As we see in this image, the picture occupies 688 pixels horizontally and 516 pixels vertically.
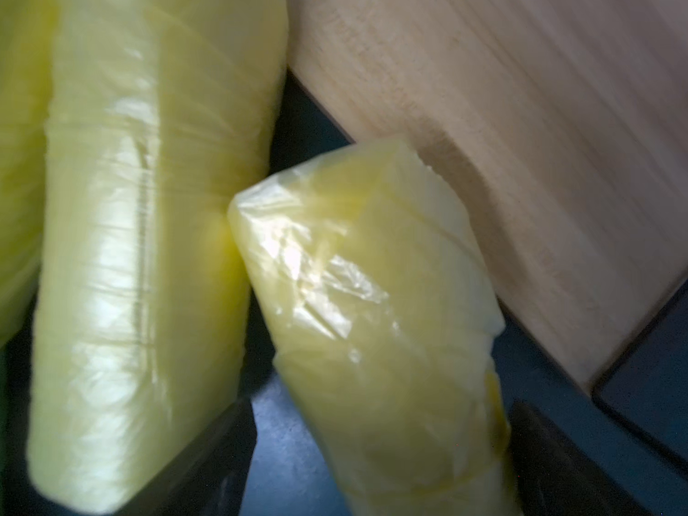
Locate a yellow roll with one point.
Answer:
[379,320]

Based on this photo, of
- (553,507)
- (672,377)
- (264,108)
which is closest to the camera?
(553,507)

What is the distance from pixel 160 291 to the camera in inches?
3.11

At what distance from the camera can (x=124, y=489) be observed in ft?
0.27

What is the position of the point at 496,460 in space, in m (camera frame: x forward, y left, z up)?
(0.078, -0.040, -0.049)

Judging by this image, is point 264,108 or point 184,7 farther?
point 264,108

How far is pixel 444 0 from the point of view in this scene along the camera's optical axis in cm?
10.9

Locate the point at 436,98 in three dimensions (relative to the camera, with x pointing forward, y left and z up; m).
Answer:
(0.112, -0.035, 0.056)

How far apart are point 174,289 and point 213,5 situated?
0.07 meters

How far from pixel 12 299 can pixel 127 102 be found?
72 mm

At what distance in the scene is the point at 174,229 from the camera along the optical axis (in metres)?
0.08

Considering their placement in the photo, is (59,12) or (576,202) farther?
(576,202)

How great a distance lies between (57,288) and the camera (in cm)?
8.0

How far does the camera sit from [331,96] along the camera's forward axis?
115mm

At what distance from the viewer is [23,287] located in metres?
0.10

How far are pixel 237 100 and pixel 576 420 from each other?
0.17 metres

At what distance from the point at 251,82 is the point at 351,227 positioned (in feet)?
0.17

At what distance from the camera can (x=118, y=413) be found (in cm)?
8.0
